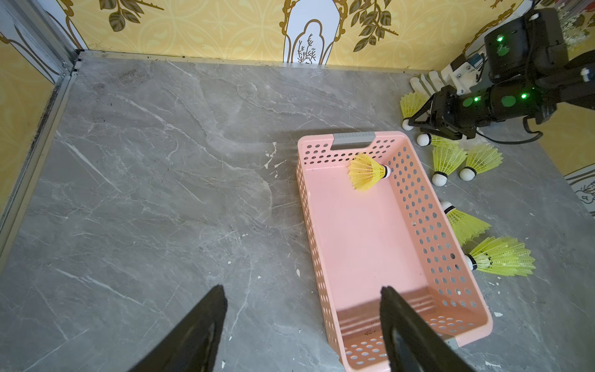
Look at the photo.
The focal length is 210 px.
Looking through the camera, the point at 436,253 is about 33.6 cm away.
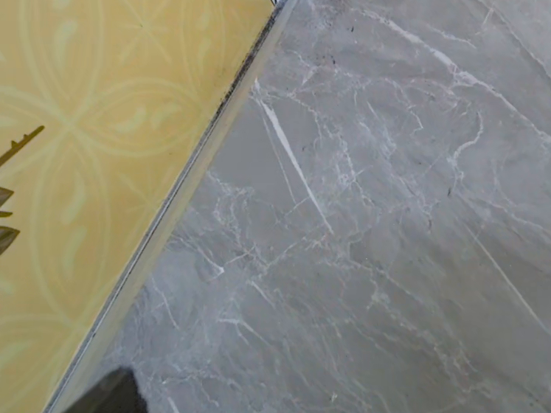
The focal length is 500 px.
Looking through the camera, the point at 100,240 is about 39.1 cm away.
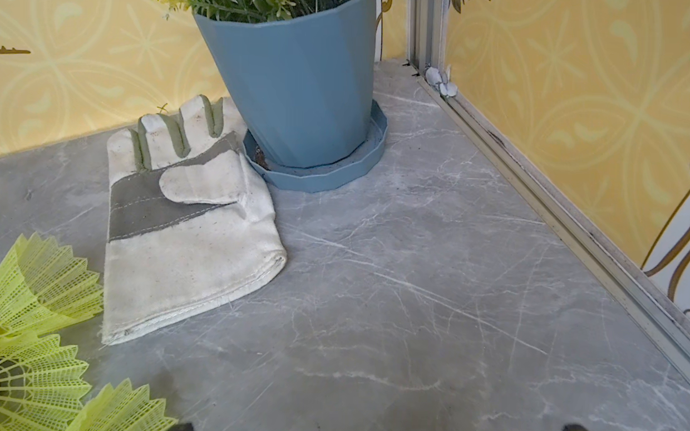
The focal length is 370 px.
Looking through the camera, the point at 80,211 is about 35.6 cm away.
